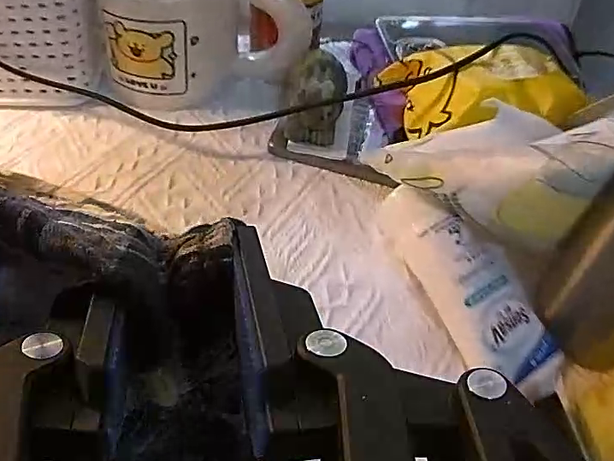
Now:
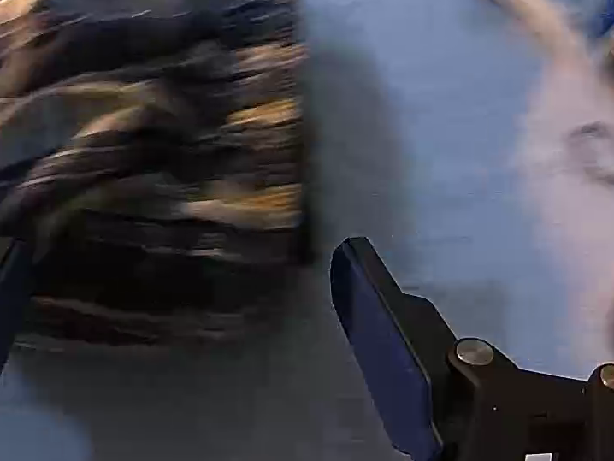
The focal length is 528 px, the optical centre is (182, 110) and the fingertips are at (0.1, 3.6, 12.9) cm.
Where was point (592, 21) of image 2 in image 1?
[511, 372]
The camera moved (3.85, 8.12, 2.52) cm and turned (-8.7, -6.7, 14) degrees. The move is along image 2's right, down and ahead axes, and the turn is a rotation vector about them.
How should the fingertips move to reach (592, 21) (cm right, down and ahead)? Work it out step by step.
In image 1: (511, 372)
Lens distortion: too large to triangulate
Estimated depth ≈ 15.0 cm
Right of the camera ≈ 15.2 cm
Down from the camera ≈ -3.3 cm
From the fingertips = (right, down, depth) − fingertips = (15.2, -3.3, 15.0) − (0.1, 3.6, 12.9) = (15.1, -6.9, 2.1) cm
Would closing now pinch that exact spot? no
